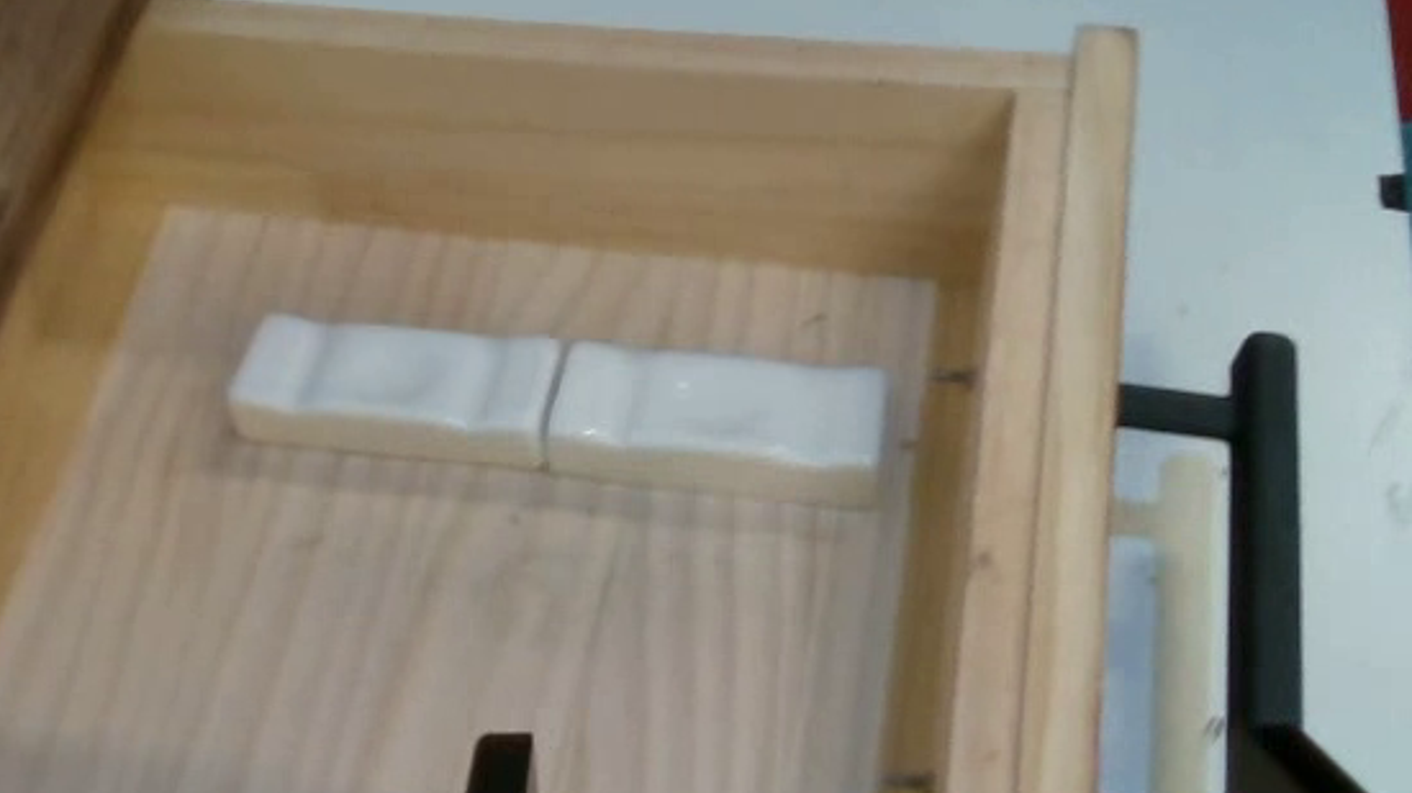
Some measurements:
How much jaw opening does the white bar at (x=758, y=427) require, in cm? Tell me briefly.
=> Looks like 4.3 cm.
The white bar at (x=758, y=427) — how long is it, in cm? Tell me briefly.
=> 10.3 cm or so.
Depth reading at the white bar at (x=758, y=427), in cm? Answer in a sentence.
=> It's 48.0 cm away.
